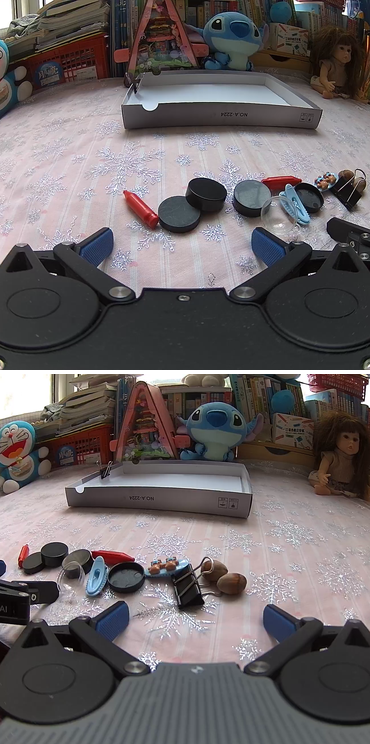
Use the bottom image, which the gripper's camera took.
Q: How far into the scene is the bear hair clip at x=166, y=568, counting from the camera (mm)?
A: 175
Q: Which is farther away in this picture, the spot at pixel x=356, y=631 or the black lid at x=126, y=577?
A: black lid at x=126, y=577
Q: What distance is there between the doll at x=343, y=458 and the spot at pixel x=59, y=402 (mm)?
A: 848
